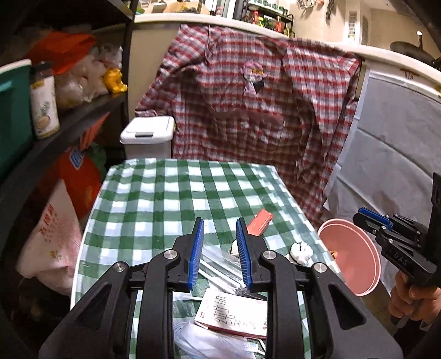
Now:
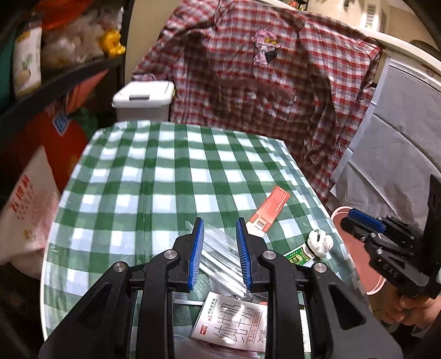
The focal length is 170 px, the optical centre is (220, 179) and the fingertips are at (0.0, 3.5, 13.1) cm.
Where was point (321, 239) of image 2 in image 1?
[302, 250]
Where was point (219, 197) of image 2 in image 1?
[215, 221]
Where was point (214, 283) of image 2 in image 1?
[213, 286]
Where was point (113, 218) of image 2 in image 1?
[133, 240]
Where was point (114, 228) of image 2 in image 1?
[134, 247]
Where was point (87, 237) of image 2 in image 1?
[113, 255]
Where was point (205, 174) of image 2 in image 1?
[204, 202]
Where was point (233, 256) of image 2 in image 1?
[228, 266]
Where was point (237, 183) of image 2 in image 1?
[230, 208]
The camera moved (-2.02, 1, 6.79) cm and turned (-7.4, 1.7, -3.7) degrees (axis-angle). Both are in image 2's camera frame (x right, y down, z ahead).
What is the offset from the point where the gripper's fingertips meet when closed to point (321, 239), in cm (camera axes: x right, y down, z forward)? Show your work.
Match in image 1: (302, 250)
Lens distortion: too large to triangulate
Depth ≈ 20.3 cm
Right of the camera ≈ 14.6 cm
Down from the camera ≈ 8.7 cm
Offset = (right, down, depth) - fingertips = (14.6, 8.7, 20.3) - (0.0, 3.5, 13.1) = (14.6, 5.2, 7.2) cm
Is that point where the fingertips would close? no
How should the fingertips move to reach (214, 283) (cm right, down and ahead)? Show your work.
Match in image 1: (213, 286)
Lens distortion: too large to triangulate
Depth ≈ 16.1 cm
Right of the camera ≈ -0.7 cm
Down from the camera ≈ 11.4 cm
Offset = (right, down, depth) - fingertips = (-0.7, 11.4, 16.1) - (0.0, 3.5, 13.1) = (-0.7, 7.9, 3.0) cm
Is that point where the fingertips would close? no
